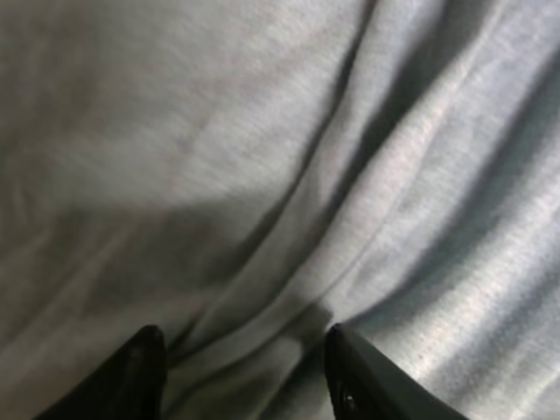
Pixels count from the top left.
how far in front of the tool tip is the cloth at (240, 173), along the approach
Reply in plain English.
The along-axis distance from the fingertips to the cloth at (240, 173) works out to 1.3 in.
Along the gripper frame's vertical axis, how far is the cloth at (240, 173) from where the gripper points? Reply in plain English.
The up/down offset of the cloth at (240, 173) from the tool axis, in the gripper frame, is 1.3 in up.
